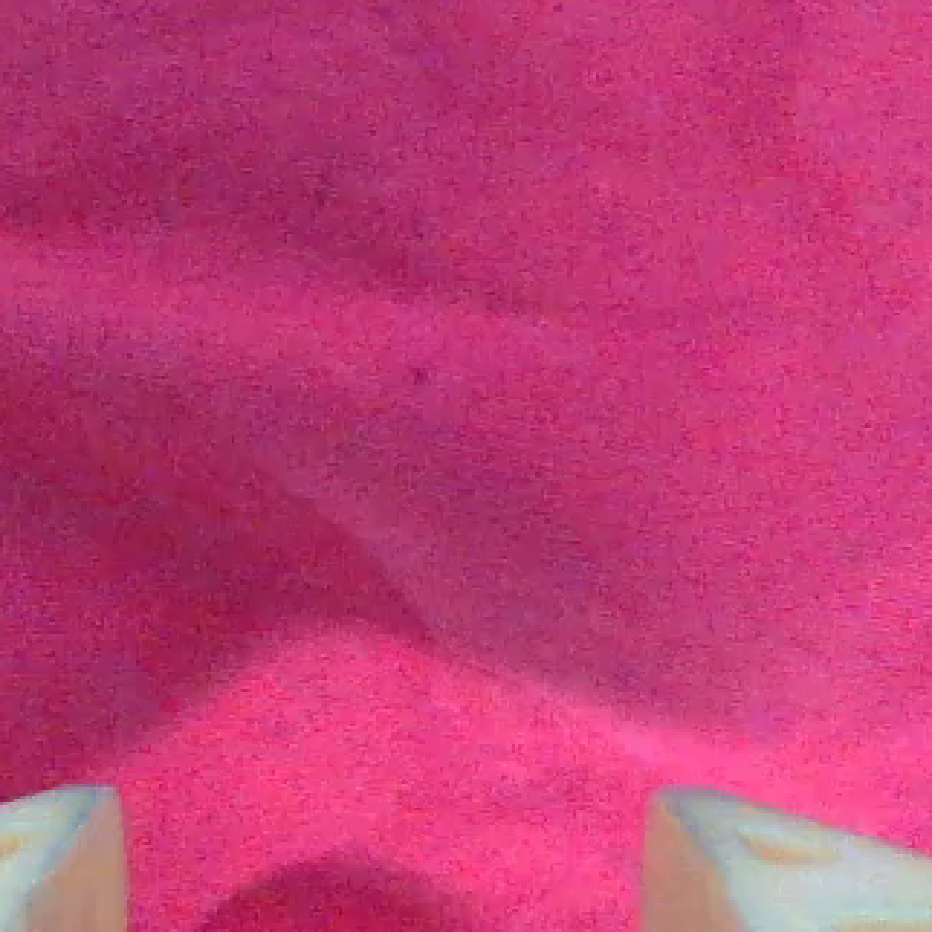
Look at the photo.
For a straight-on approach to the red cloth at pixel (397, 296), what lateral and vertical repositioning does the gripper need first? -> 0.1in right and 0.9in up
How much farther forward along the gripper's pointing direction is the red cloth at pixel (397, 296) than the fingertips? -> 1.9in
